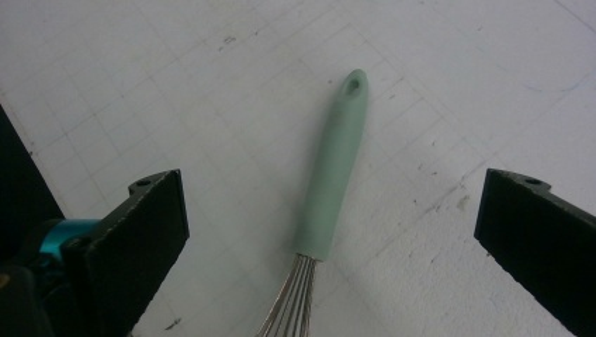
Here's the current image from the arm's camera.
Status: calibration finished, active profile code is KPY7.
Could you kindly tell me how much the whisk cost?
Sorry, the photo can't show that.
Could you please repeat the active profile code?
KPY7
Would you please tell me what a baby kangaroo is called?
A joey.
please estimate depth for point (530, 118)
20.5 centimeters.
Need to know the nearer one: point (568, 120) or the handle at pixel (336, 169).
The handle at pixel (336, 169).
please estimate depth for point (354, 312)
17.9 centimeters.
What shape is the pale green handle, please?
Long and slender, with rounded end.
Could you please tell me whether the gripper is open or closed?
It is open.
